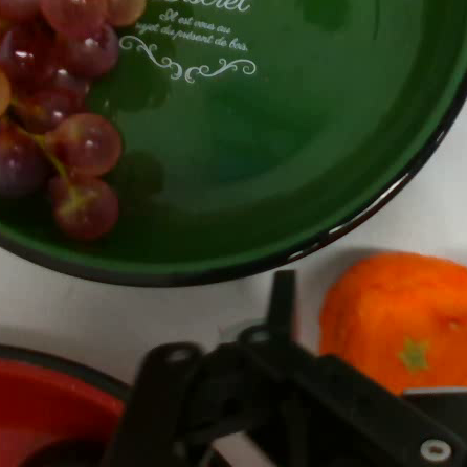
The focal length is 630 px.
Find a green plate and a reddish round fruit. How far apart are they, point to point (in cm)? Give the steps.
Green plate: at (279, 95), depth ≈ 24.0 cm
Reddish round fruit: at (85, 204), depth ≈ 20.4 cm
Difference in the image plane ≈ 7.3 cm
Depth difference = 24.0 − 20.4 = 3.6 cm
Straight-line distance = √(difference in the image plane² + depth difference²) = √(7.3² + 3.6²) = 8.1 cm
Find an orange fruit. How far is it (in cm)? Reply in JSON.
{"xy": [408, 317], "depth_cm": 20.2}
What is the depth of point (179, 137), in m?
0.238
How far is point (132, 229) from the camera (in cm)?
22.6
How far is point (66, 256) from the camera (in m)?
0.202
